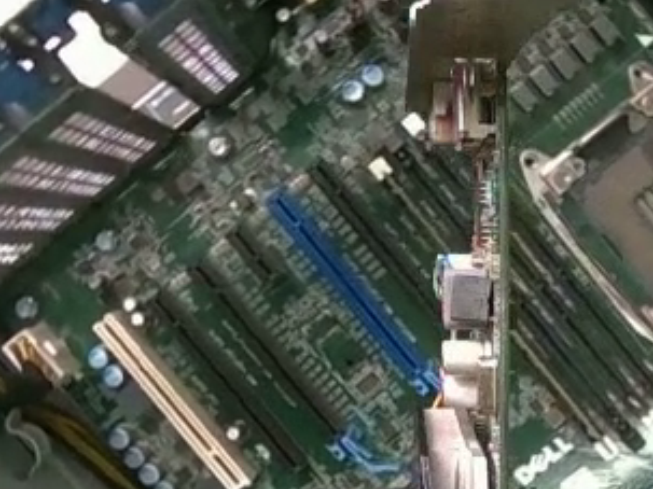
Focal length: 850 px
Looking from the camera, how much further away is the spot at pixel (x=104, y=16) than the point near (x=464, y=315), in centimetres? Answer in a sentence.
It's 8.5 centimeters farther away.
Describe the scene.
A green computer motherboard with long expansion slots in black, blue and cream fills the view. A circuit board seen edge-on stands upright in the foreground, right of centre. Part of a processor socket shows on the right, and perforated metal is at the upper left.
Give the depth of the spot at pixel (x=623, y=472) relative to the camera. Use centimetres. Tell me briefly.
About 32.9 centimeters.
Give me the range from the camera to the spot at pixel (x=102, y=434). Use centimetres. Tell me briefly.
Maybe 34.9 centimeters.
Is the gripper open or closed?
The gripper's fingers can't be made out in this view, so it isn't possible to tell.
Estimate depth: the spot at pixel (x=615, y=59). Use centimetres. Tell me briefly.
Close to 33.0 centimeters.
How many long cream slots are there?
Just one.
